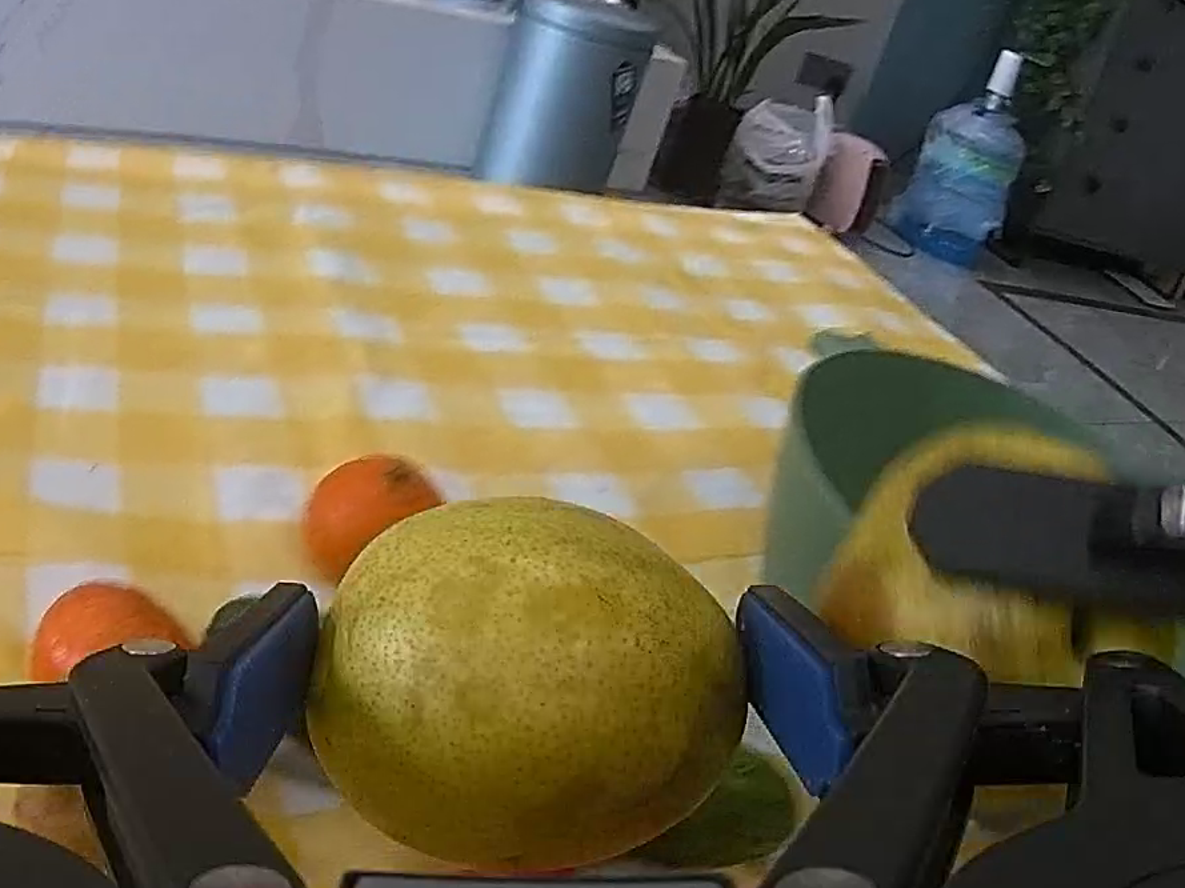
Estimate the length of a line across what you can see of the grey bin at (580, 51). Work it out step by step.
Actual span ≈ 23.1 cm
Opposite edges: (503, 78), (630, 114)
Span in pixels = √((630 − 503)² + (114 − 78)²) = 132 px
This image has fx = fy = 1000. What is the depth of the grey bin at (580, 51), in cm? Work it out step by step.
Distance from the camera = focal length × actual span / span in pixels = 1000 × 23.1 / 132 = 175.0 cm
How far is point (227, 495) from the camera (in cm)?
31.3
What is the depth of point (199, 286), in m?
0.424
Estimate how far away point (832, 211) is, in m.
2.291
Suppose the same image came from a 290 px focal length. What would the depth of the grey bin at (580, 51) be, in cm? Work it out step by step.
Distance from the camera = focal length × actual span / span in pixels = 290 × 23.1 / 132 = 50.8 cm
